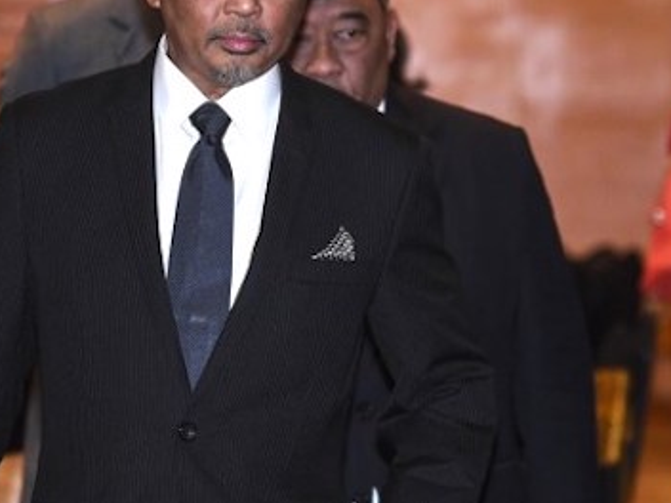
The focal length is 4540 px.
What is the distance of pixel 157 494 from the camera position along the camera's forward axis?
5.05m

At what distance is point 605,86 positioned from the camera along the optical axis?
56.7 ft

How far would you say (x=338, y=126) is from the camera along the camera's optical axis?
534cm

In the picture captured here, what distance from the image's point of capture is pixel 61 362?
5165 mm

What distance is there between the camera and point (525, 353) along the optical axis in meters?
6.80

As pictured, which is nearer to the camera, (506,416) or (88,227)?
(88,227)

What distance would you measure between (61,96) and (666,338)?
12.5m

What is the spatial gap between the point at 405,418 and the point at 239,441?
0.34 metres

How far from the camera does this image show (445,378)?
534cm

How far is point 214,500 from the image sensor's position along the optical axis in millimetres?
5053

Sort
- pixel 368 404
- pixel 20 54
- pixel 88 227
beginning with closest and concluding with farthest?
1. pixel 88 227
2. pixel 368 404
3. pixel 20 54

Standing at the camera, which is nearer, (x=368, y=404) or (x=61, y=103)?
(x=61, y=103)

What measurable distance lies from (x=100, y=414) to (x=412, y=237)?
480mm

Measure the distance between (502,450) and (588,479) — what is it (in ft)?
0.47

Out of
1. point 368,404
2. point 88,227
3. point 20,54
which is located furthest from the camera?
point 20,54

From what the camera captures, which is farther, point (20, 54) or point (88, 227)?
point (20, 54)

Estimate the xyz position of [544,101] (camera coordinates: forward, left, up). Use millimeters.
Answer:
(17328, -796, 571)

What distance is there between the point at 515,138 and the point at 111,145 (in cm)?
174

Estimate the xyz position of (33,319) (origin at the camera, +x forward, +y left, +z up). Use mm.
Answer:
(5271, 351, -79)

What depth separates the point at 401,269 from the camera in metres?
5.31

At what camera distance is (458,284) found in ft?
18.0

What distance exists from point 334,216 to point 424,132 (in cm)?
160

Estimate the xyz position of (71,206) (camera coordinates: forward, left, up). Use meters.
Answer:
(5.20, 0.30, 0.05)
